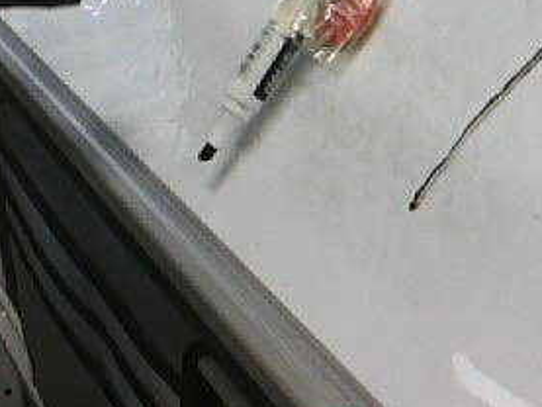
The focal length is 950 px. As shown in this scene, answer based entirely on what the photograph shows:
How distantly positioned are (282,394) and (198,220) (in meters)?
0.102

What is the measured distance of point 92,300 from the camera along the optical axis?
569 millimetres

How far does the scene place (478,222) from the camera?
0.919 ft

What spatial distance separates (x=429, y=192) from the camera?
29.9cm

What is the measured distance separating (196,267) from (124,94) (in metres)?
0.133

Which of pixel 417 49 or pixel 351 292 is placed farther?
pixel 417 49

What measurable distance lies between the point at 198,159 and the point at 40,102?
16.9 centimetres

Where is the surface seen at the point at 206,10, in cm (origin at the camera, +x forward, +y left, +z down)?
(44.2, 2.9, -8.6)

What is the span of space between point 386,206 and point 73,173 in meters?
0.294

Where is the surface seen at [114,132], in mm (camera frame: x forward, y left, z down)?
(455, 73, -33)

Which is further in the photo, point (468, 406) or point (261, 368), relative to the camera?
point (261, 368)

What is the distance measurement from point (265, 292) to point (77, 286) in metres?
0.293

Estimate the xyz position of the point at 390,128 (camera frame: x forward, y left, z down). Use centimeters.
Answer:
(32.4, -4.0, -2.5)

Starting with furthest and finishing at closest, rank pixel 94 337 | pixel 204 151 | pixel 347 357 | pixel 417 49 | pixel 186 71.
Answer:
1. pixel 94 337
2. pixel 186 71
3. pixel 204 151
4. pixel 417 49
5. pixel 347 357

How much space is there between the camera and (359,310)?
29.6 centimetres

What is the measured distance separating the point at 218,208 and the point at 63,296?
0.999 feet

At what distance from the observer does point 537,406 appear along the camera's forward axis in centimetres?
24.0

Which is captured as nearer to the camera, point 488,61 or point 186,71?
point 488,61

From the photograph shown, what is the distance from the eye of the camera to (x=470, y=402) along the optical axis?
0.254 metres

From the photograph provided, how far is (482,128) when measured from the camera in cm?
29.6

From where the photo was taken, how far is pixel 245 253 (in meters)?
0.347

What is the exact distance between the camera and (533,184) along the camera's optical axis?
0.273 meters

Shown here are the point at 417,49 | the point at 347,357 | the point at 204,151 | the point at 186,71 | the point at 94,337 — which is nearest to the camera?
the point at 347,357
